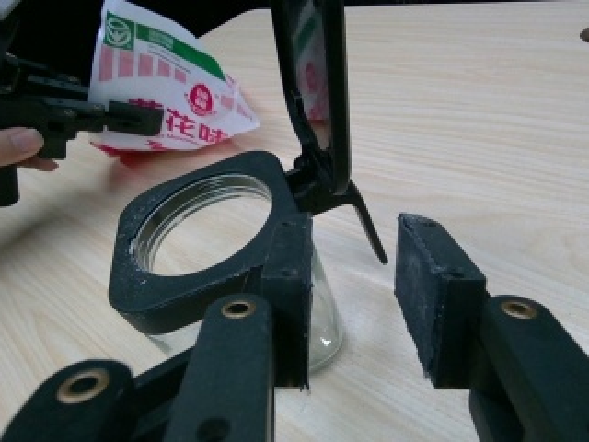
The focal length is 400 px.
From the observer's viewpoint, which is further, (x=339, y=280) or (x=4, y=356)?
(x=4, y=356)

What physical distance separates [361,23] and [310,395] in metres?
0.475

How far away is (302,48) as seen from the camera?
0.436 feet

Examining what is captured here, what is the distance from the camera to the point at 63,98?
0.296 metres

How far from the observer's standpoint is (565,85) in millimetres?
297

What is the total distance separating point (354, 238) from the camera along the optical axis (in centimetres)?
24.1

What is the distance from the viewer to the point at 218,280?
0.126 metres

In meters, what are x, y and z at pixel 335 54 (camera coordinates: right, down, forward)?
(0.011, -0.043, 0.103)

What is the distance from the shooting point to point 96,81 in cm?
30.1

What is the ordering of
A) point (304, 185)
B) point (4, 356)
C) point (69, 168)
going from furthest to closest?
point (69, 168), point (4, 356), point (304, 185)

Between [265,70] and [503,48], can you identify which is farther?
[265,70]

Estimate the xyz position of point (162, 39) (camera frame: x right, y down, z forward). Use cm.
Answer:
(-9.9, -13.7, 30.9)

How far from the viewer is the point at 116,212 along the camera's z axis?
1.104 ft

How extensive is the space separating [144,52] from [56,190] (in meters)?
0.174

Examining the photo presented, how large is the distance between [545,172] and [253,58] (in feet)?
1.279

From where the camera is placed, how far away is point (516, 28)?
0.388m

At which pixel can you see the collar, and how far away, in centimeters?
[199, 277], 13.5 centimeters

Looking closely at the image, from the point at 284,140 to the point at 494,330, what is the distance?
29.7cm
